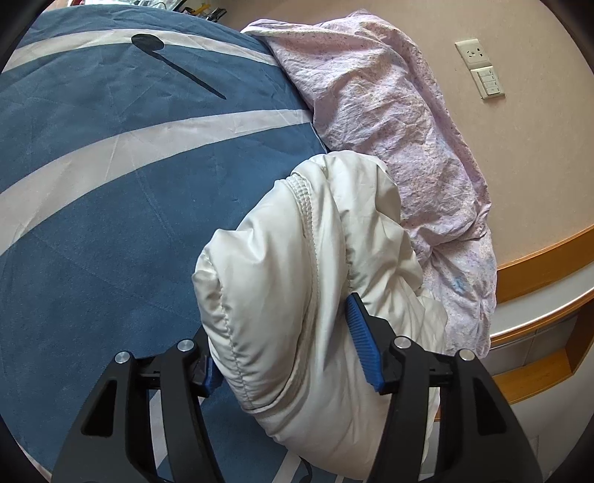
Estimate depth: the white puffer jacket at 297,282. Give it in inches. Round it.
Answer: 4
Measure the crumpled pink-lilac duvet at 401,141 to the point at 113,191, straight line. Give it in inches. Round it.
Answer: 17
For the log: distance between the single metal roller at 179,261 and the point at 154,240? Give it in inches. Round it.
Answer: Not in frame.
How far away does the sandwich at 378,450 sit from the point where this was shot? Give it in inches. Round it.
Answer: Sandwich not visible.
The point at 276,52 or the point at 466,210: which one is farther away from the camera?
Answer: point at 466,210
